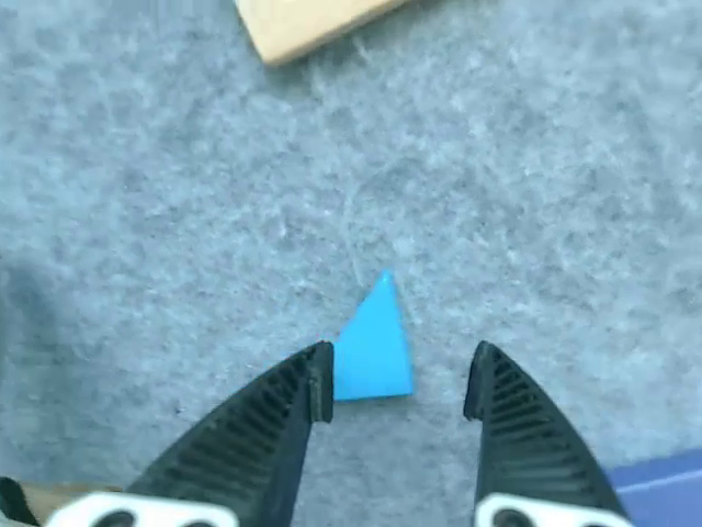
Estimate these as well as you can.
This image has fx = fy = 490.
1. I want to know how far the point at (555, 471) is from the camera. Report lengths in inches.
3.3
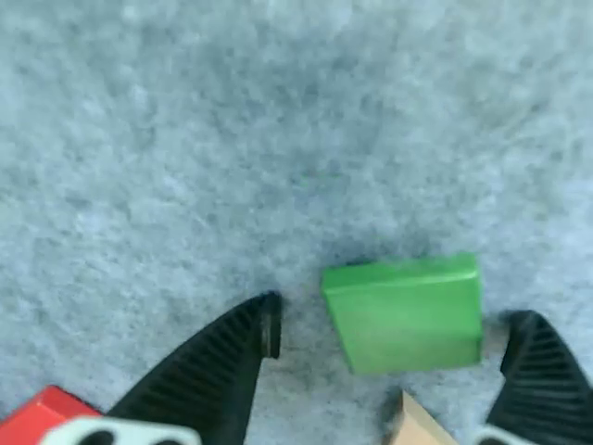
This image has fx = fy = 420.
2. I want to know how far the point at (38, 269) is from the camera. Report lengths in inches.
4.6
